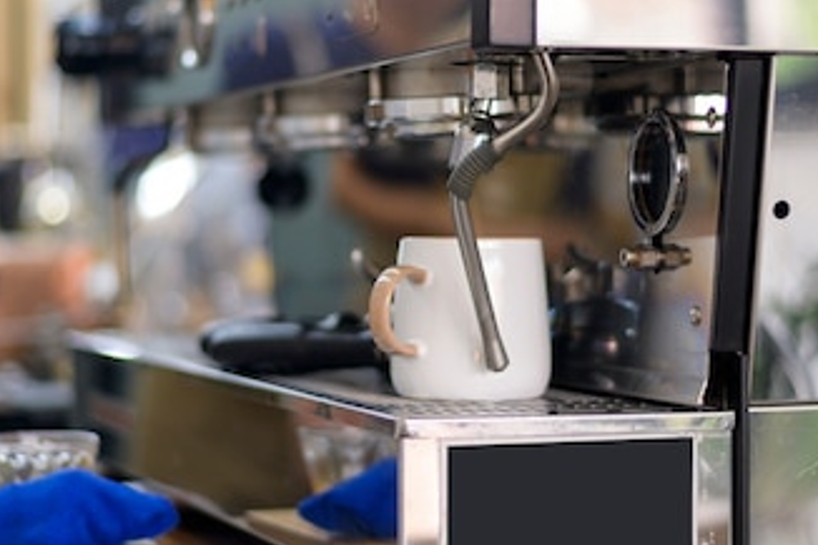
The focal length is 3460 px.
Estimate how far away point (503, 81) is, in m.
2.025
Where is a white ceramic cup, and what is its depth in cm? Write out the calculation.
Pixel: (452, 322)
Edge pixels: (370, 302), (550, 337)
Span in the image = sqrt((550 - 370)^2 + (337 - 302)^2) = 183 px
Actual span: about 10.6 cm
Depth = focal length * actual span / span in the image = 3460 * 10.6 / 183 = 200.4 cm
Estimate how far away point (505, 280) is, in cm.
199.2
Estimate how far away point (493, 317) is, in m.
1.975
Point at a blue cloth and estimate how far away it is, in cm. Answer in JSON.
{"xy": [56, 516], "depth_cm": 207.6}
